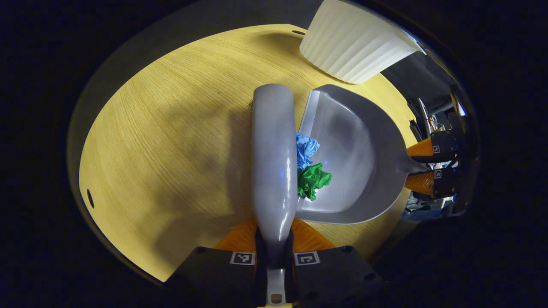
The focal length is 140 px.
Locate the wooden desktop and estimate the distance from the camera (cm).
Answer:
(171,141), 14.9 cm

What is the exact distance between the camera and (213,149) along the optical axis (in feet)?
0.517

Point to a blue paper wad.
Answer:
(305,149)

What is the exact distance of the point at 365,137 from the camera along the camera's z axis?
0.186 metres

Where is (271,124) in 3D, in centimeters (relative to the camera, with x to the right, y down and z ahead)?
(-0.2, -2.9, 10.5)

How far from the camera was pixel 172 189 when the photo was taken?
13.7cm

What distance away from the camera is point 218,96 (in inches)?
6.69

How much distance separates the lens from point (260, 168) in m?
0.100

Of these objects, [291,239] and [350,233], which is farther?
[350,233]

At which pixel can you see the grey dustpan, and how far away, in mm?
(355, 162), 179 mm

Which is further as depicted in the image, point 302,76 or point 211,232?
point 302,76

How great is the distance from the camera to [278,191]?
9.5cm

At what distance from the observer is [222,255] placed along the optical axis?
0.060 metres

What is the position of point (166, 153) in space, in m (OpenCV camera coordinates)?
(-0.145, -0.005, 0.144)

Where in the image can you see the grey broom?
(273,158)

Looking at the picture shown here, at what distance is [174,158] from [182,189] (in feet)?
0.155

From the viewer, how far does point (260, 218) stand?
0.094 m

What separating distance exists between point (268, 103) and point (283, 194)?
83 millimetres

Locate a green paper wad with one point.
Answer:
[313, 180]

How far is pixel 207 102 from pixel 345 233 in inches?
12.45

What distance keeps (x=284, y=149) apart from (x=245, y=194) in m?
0.087

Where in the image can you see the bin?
(351, 47)
